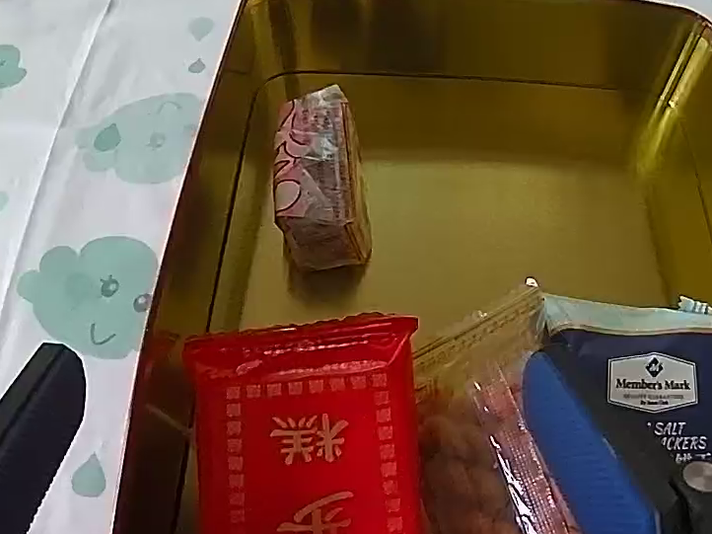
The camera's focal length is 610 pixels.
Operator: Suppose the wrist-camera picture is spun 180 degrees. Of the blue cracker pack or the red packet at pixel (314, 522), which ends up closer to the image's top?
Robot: the red packet
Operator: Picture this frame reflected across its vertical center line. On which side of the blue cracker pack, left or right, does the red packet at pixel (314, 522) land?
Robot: right
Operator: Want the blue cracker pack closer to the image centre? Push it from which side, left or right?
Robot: right
